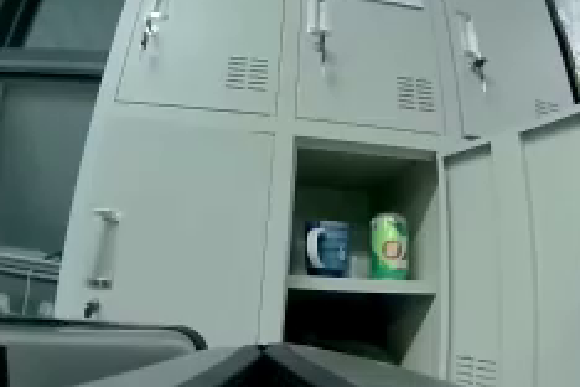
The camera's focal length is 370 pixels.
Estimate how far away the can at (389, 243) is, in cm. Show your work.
True size ≈ 10.8 cm
Opposite edges: (389, 214), (389, 279)
Apparent size = 279 - 214 = 65 px
Distance from the camera = focal length * true size / apparent size = 370 * 10.8 / 65 = 61.5 cm
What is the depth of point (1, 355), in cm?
9.8
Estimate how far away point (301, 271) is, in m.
0.606
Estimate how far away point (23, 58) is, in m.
1.372
